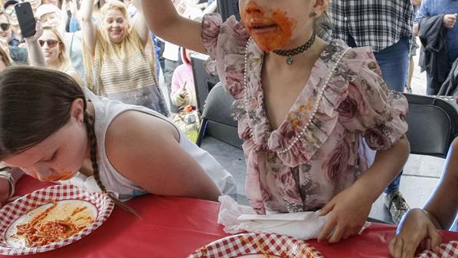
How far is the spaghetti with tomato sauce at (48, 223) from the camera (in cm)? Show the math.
Edges: (9, 237), (96, 208)
Physical size ~ 27.4 cm
Size in pixels = sqrt((96 - 9)**2 + (237 - 208)**2) = 92 px
Focal length ~ 480 px
Distance from the camera = focal length * physical size / size in pixels = 480 * 27.4 / 92 = 143.0 cm
